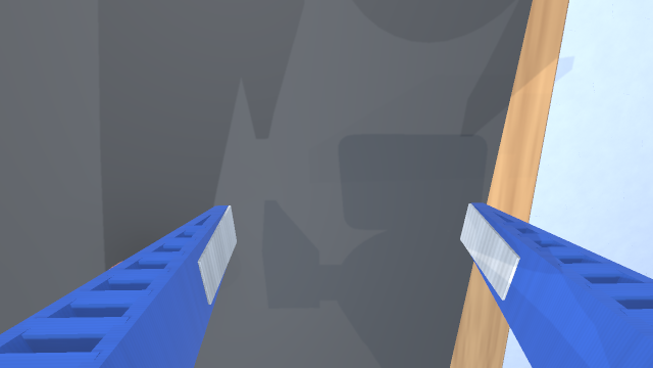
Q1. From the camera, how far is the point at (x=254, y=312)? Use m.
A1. It's 0.182 meters away.

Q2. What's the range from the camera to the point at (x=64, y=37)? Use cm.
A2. It's 11.5 centimeters away.

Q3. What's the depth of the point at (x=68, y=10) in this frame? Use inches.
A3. Depth: 4.4 inches.

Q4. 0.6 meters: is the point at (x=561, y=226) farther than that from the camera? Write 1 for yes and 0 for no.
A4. 1

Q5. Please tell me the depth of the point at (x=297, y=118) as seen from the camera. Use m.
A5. Maybe 0.130 meters.

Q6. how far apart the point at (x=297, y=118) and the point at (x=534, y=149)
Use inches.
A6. I'd say 4.5 inches.

